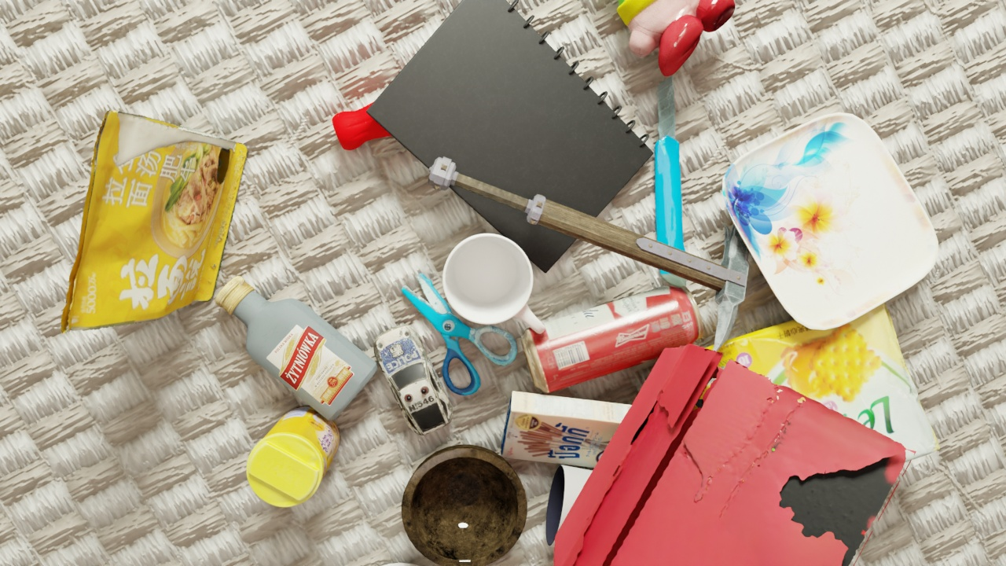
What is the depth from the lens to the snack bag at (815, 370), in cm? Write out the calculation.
Opposite edges: (723, 345), (937, 448)
Real size parallel to the image plane ≈ 23.4 cm
Size in pixels = √((937 − 723)² + (448 − 345)²) = 237 px
Focal length ≈ 720 px
Depth = focal length × real size / size in pixels = 720 × 23.4 / 237 = 71.1 cm
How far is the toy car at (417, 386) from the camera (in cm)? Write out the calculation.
Opposite edges: (388, 330), (437, 428)
Real size parallel to the image plane ≈ 10.8 cm
Size in pixels = √((437 − 388)² + (428 − 330)²) = 110 px
Depth = focal length × real size / size in pixels = 720 × 10.8 / 110 = 70.7 cm
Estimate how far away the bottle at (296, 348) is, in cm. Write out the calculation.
Opposite edges: (222, 287), (355, 397)
Real size parallel to the image plane ≈ 16.8 cm
Size in pixels = √((355 − 222)² + (397 − 287)²) = 173 px
Depth = focal length × real size / size in pixels = 720 × 16.8 / 173 = 69.9 cm
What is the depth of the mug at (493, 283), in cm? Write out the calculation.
Opposite edges: (441, 281), (533, 281)
Real size parallel to the image plane ≈ 8.7 cm
Size in pixels = 533 − 441 = 92 px
Depth = focal length × real size / size in pixels = 720 × 8.7 / 92 = 68.1 cm
